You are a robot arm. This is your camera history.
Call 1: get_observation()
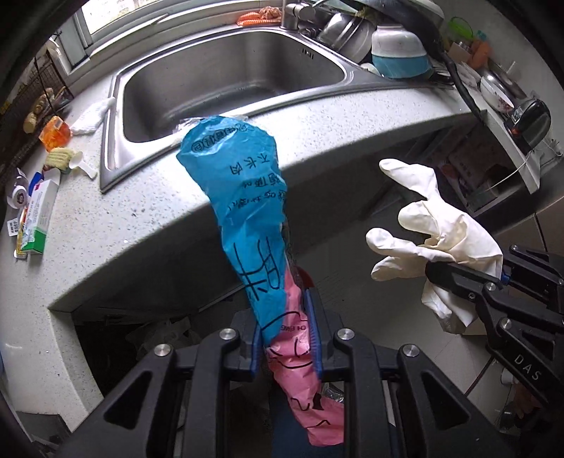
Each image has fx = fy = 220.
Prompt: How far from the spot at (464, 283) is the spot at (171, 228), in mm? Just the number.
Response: 221

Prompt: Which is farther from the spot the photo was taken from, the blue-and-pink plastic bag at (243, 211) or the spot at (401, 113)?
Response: spot at (401, 113)

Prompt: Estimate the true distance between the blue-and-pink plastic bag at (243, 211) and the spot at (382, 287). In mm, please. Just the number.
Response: 1031

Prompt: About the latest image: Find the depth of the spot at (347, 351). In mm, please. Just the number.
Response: 63

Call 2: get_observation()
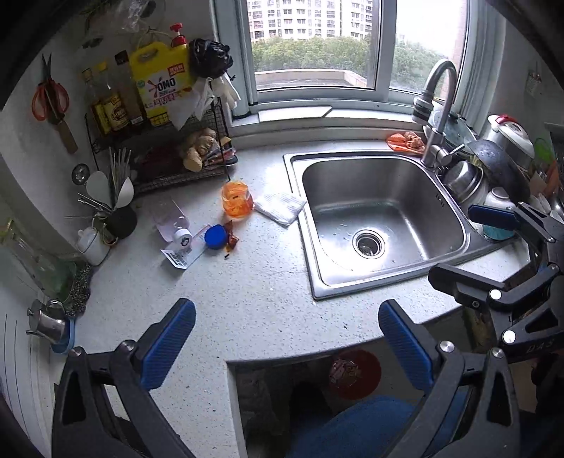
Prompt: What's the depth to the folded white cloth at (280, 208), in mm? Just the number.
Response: 442

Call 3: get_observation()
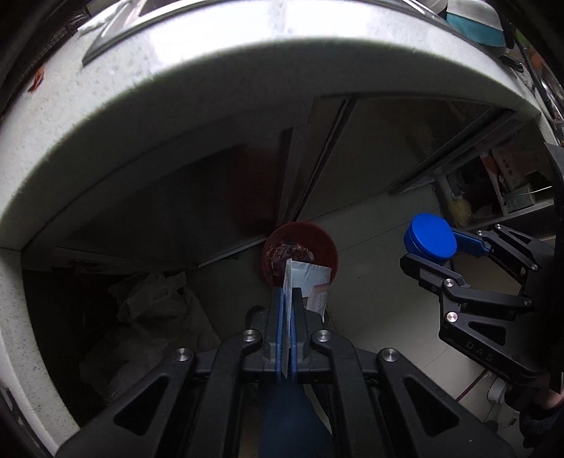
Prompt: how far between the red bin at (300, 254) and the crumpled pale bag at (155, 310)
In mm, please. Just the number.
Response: 504

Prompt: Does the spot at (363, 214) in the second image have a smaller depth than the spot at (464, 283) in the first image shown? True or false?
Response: false

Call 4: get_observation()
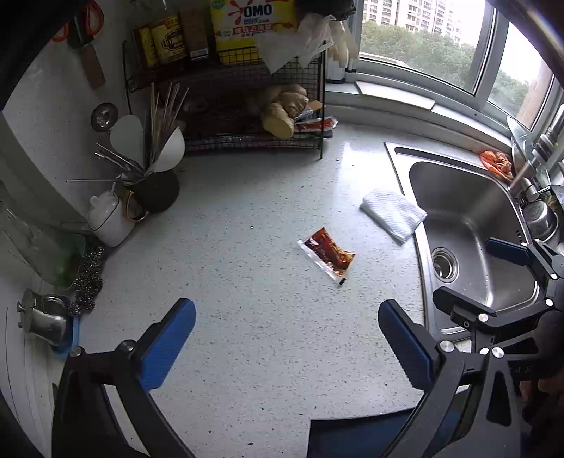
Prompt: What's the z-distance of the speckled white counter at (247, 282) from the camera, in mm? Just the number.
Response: 271

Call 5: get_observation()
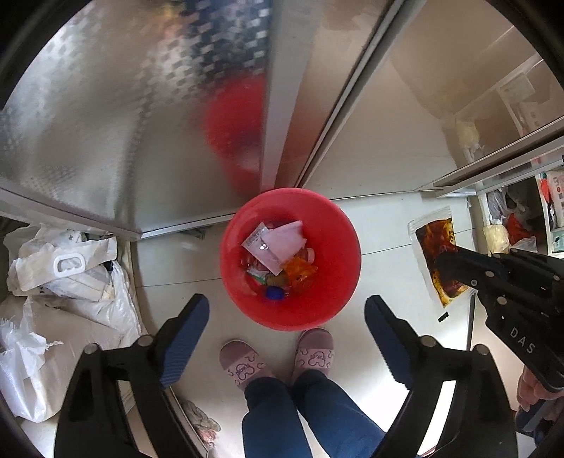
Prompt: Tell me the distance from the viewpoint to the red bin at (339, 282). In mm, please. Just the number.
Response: 303

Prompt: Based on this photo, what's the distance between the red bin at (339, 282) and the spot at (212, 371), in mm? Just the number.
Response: 417

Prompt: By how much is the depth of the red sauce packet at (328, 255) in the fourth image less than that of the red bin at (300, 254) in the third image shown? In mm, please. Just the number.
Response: 453

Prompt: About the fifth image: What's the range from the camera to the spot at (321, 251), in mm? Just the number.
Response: 366

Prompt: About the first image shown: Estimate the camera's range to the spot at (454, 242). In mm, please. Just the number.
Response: 102

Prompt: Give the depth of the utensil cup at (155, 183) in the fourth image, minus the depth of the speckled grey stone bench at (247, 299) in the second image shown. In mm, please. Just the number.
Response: -58

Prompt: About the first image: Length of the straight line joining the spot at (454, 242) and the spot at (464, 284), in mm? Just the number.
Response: 32

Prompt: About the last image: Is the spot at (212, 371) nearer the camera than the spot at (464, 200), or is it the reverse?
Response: spot at (212, 371)

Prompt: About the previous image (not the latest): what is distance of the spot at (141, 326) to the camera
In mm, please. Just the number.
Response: 239

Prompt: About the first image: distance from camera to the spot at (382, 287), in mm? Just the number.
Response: 947

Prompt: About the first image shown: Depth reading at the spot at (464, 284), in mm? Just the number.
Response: 81

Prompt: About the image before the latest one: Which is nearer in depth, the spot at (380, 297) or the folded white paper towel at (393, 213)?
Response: spot at (380, 297)

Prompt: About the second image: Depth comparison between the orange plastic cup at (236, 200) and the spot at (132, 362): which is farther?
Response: orange plastic cup at (236, 200)

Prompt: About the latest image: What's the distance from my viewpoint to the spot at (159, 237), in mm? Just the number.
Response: 475

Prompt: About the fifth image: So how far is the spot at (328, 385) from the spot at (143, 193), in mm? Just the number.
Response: 491

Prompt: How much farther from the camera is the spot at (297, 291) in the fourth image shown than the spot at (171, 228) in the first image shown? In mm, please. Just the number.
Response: 87

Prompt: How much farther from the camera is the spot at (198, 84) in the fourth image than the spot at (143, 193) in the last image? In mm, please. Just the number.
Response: 98

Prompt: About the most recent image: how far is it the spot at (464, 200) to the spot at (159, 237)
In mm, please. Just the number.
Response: 1068

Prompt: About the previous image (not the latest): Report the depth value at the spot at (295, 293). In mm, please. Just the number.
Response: 262

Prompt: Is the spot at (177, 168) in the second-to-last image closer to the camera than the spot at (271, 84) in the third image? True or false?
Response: false

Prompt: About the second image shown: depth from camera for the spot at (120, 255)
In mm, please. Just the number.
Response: 403

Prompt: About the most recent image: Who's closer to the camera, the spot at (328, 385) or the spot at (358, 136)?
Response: spot at (358, 136)

